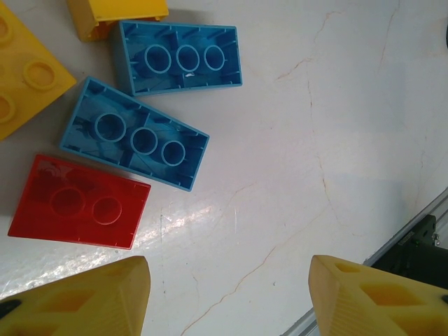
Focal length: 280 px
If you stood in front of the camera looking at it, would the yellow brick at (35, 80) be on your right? yes
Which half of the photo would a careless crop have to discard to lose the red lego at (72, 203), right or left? left
